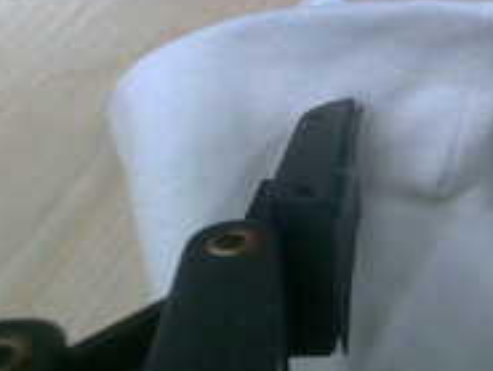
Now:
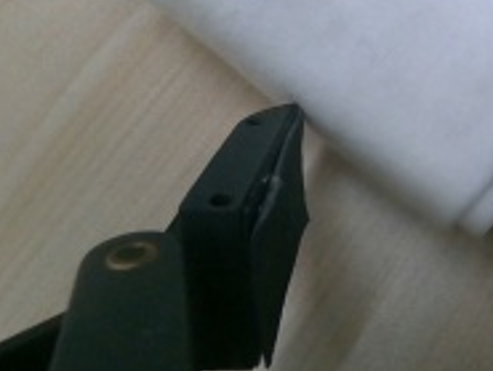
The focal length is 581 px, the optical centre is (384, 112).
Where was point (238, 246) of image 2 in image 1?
on the gripper
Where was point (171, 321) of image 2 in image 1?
on the gripper
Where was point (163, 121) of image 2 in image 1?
out of view
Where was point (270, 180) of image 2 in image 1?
on the gripper
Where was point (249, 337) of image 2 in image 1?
on the gripper
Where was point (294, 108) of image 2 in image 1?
on the gripper
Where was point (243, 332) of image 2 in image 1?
on the gripper
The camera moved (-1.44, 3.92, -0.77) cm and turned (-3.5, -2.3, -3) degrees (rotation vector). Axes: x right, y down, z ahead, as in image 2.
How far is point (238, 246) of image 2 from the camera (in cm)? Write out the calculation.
Match in image 1: it moves with the camera, so can't triangulate
Estimated depth ≈ 6.6 cm
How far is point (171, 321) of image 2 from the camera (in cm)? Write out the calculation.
Match in image 1: it moves with the camera, so can't triangulate
Estimated depth ≈ 5.5 cm
